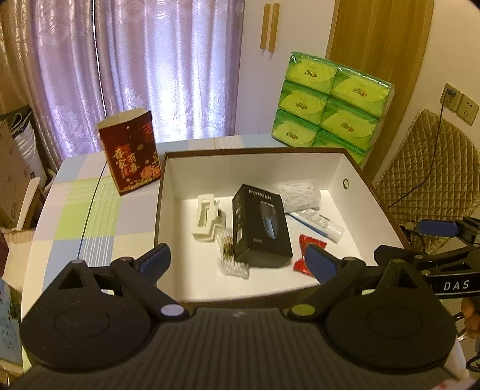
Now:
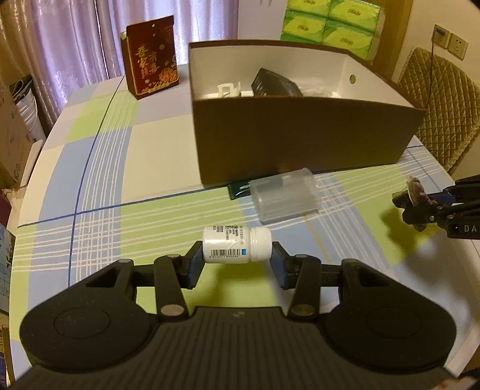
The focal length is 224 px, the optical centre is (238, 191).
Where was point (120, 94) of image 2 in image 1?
[105, 181]
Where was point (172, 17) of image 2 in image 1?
[149, 113]
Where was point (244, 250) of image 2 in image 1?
out of view
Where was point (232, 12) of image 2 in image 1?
[234, 57]
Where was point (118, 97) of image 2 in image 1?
[103, 186]
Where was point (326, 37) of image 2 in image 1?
[325, 120]
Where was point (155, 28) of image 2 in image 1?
[130, 130]
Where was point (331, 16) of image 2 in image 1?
[333, 94]
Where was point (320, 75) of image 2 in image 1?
[311, 177]
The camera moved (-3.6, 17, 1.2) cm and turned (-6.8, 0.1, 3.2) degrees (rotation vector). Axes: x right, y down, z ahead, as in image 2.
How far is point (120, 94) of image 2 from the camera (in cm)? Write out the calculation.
Match in image 1: (105, 181)
Lens distortion: too large to triangulate
Depth by eye ≈ 44.1 cm
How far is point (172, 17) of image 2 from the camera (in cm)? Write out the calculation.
Match in image 1: (149, 113)
Lens distortion: too large to triangulate
Depth by eye ≈ 32.4 cm
